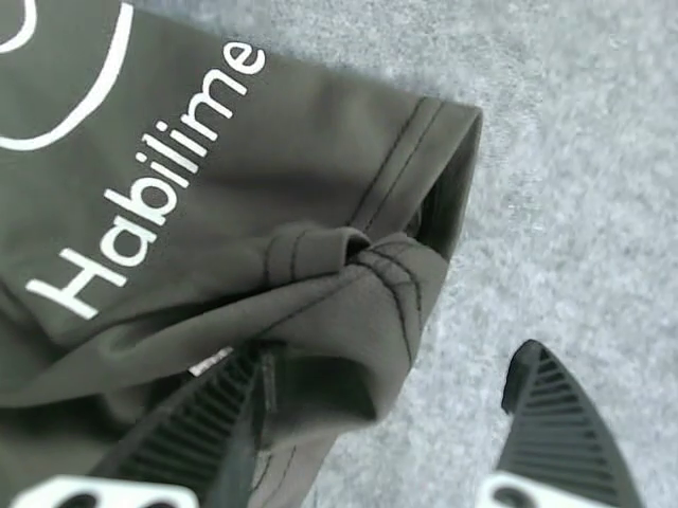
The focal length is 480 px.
Input: Work out which of the surface at (410,67) and the surface at (85,206) is closer to the camera.
Output: surface at (85,206)
Input: the depth at the surface at (134,165), in inches? A rough figure will do.
Output: 6
Input: Find the depth of the surface at (23,185). Answer in inches. A rough figure will do.
Output: 6
Input: Looking at this photo, would you say the surface at (608,124) is nearer to the camera than the surface at (198,104)? Return a boolean.
Output: False
